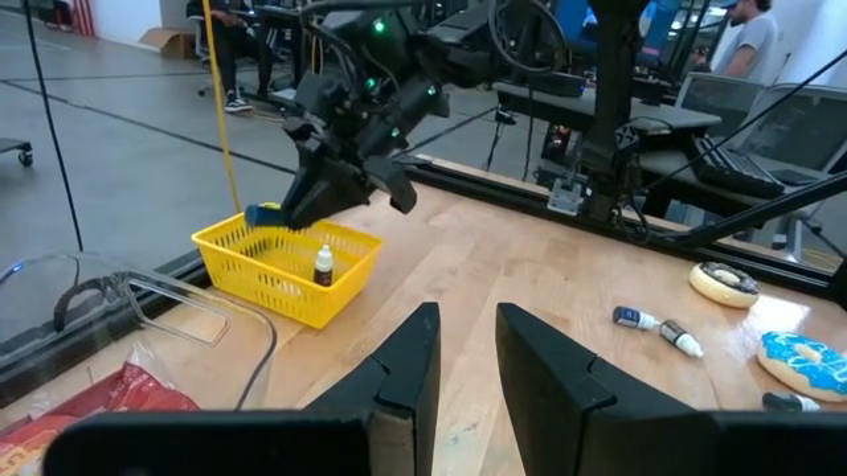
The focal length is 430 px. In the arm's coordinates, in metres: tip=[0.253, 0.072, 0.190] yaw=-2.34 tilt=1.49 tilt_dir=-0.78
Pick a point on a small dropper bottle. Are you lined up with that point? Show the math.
Small dropper bottle: pixel (322, 265)
Where the gripper would land, going straight down: below the picture
Offset right in the picture: about -0.090 m
Offset up in the picture: about 0.264 m
Picture right, in the arm's axes = (cos(yaw), sin(yaw)) = (cos(-2.34), sin(-2.34)) = (-0.696, -0.718)
Picture up, in the arm's axes = (-sin(yaw), cos(yaw)) = (0.718, -0.696)
Move = offset right * picture right + offset up * picture up = -0.090 * (-0.696, -0.718) + 0.264 * (0.718, -0.696) = (0.252, -0.119) m
New position = tip + move = (0.253, 0.072) + (0.252, -0.119) = (0.505, -0.047) m
Length of the move = sqrt(0.252^2 + (-0.119)^2) = 0.279 m
Lined up (within 0.02 m)? 0.279 >= 0.02, so no
